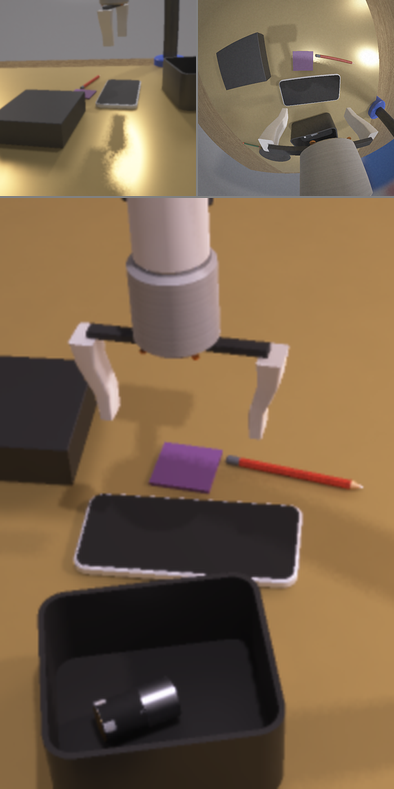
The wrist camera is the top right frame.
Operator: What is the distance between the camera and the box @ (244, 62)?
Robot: ~160 mm
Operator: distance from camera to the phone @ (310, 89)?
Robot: ~229 mm
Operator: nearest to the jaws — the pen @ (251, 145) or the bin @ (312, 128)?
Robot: The bin
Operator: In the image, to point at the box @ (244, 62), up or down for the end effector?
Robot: Up
